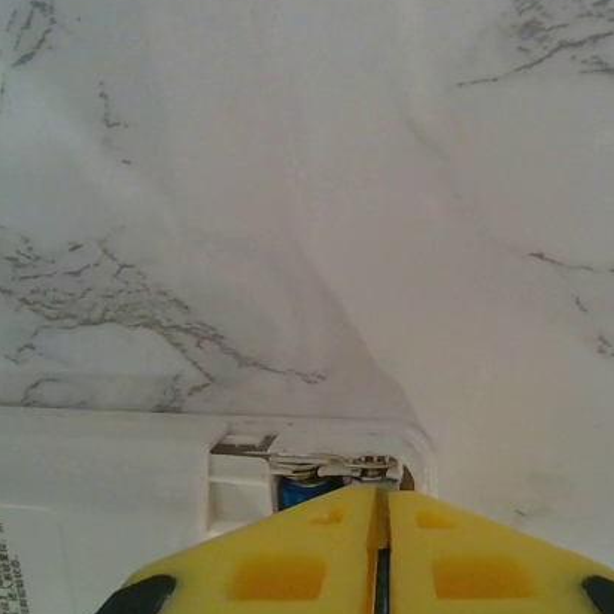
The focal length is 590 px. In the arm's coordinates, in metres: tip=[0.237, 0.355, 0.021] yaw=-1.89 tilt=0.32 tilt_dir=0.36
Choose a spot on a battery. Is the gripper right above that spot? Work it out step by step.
Battery: pixel (324, 485)
Where the gripper would land: (396, 482)
Error right in the image ≈ -0.010 m
Error up in the image ≈ 0.004 m
Image right, in the arm's axes = (cos(yaw), sin(yaw)) = (cos(-1.89), sin(-1.89)) = (-0.314, -0.949)
Image up, in the arm's axes = (-sin(yaw), cos(yaw)) = (0.949, -0.314)
Move = error right × image right + error up × image up = -0.010 × (-0.314, -0.949) + 0.004 × (0.949, -0.314) = (0.007, 0.008) m
Goal = tip + move = (0.237, 0.355) + (0.007, 0.008) = (0.244, 0.363) m
Length of the move = √(0.007² + 0.008²) = 0.011 m
Lined up (within 0.02 m)? 0.011 < 0.02, so yes
